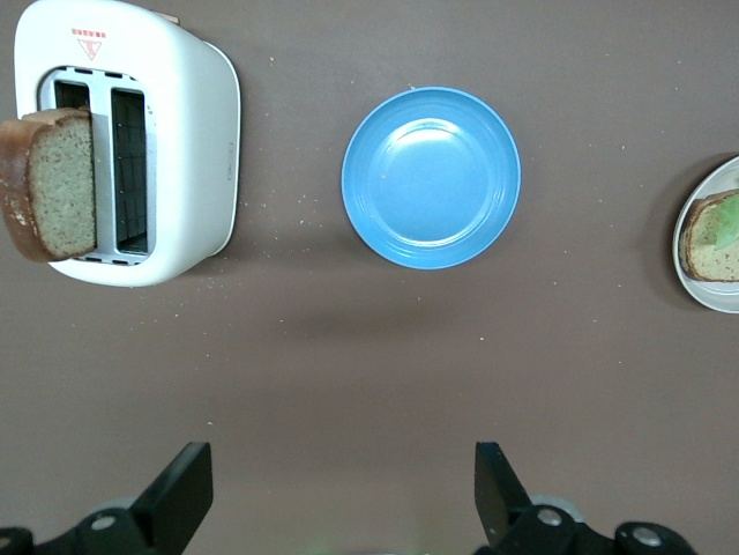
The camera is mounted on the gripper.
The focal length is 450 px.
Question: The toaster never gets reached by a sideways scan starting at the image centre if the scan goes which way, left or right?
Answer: right

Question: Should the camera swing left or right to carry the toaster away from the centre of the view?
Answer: right

